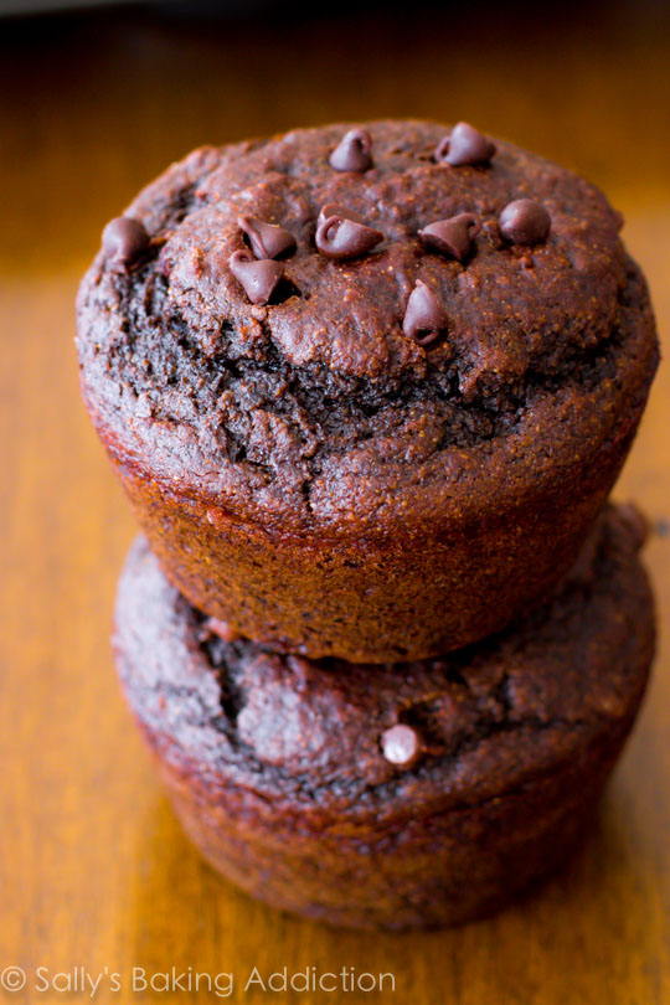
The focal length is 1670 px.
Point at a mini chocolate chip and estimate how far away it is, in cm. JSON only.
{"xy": [423, 315], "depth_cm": 20.2}
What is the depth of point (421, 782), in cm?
23.1
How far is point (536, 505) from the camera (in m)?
0.21
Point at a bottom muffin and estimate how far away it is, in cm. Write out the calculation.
Position in the image: (393, 747)
Edge pixels: (163, 769), (632, 721)
Size in the image = √((632 - 163)² + (769 - 721)²) = 471 px
True size ≈ 6.7 cm
Distance = focal length · true size / size in the image = 1670 · 6.7 / 471 = 23.8 cm
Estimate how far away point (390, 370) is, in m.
0.20
